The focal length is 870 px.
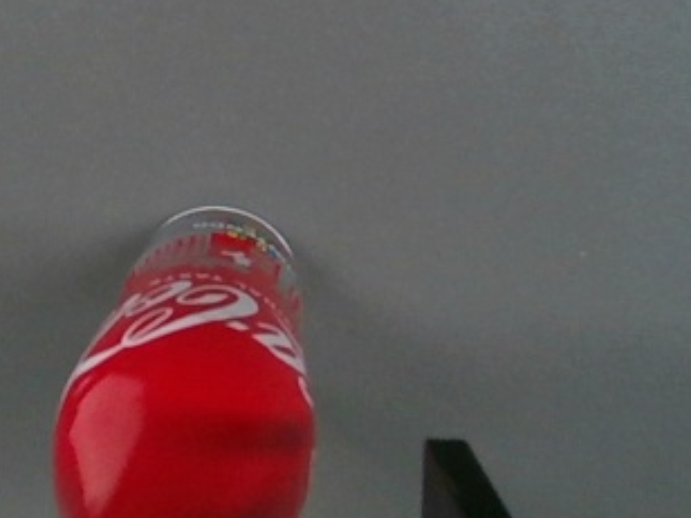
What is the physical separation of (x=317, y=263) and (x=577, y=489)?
4.63 inches

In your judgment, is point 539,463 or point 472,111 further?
point 539,463

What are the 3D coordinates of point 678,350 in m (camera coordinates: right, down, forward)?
(0.106, 0.029, 0.303)

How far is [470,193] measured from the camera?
0.925 feet

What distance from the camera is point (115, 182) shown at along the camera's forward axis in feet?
0.881

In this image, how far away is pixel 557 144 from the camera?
281 mm

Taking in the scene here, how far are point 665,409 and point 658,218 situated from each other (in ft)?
0.212

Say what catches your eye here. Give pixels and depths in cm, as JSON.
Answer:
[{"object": "bottle", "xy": [185, 463], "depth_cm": 14.4}]

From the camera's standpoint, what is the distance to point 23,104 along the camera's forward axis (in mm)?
259

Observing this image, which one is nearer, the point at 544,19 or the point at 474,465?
the point at 474,465

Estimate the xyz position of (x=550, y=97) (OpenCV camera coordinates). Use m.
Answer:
(0.063, -0.051, 0.277)

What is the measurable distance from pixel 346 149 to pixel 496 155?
0.047 meters

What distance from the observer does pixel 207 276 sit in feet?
0.667

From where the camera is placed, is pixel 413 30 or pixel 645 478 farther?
pixel 645 478

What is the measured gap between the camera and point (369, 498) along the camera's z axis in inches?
12.05

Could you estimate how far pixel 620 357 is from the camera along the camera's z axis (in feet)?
0.990

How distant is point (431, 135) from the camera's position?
10.85 inches

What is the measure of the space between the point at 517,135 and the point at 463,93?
0.072 ft
